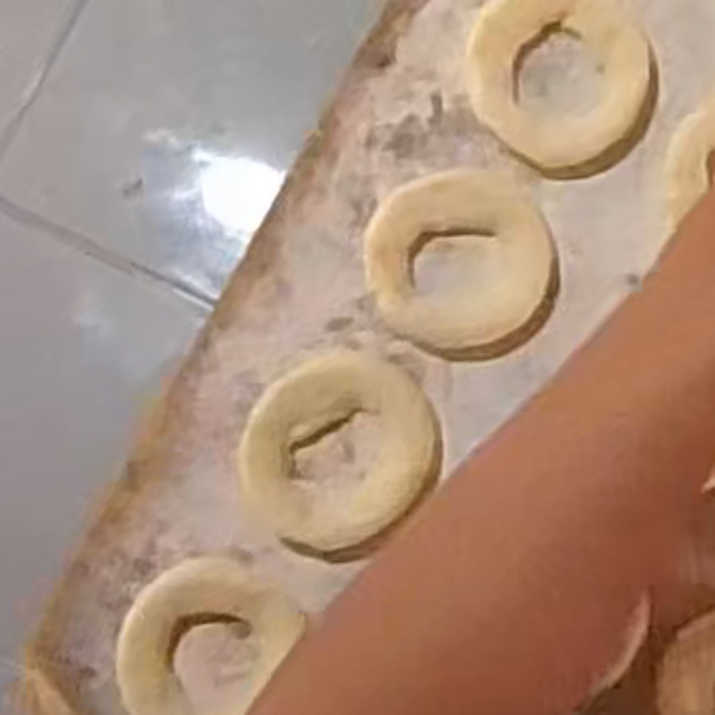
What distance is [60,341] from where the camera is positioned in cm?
155.8

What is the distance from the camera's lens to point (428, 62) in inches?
21.07

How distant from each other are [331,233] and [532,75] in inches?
3.73

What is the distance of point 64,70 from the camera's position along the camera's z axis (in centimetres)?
159.2

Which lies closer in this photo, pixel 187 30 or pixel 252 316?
pixel 252 316

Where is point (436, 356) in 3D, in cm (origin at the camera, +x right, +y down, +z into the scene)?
(2.9, -0.1, 53.0)

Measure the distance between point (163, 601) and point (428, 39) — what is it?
0.739 ft

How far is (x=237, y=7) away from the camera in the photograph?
1.657 m

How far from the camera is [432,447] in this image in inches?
20.55

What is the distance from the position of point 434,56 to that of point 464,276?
0.083 m

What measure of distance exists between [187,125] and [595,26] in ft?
3.833

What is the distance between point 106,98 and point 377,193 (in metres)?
1.134

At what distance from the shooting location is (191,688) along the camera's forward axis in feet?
1.734

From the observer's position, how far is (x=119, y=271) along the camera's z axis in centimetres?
157.0

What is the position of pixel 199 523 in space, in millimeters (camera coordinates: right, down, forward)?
(-56, 59, 533)

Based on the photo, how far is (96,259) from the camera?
5.177ft

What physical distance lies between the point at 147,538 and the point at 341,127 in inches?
6.50

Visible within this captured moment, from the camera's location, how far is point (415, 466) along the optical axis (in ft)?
1.709

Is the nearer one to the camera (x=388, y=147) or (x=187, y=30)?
(x=388, y=147)

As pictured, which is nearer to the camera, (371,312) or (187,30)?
(371,312)

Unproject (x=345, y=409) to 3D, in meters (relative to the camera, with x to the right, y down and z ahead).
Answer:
(-0.004, 0.018, 0.527)
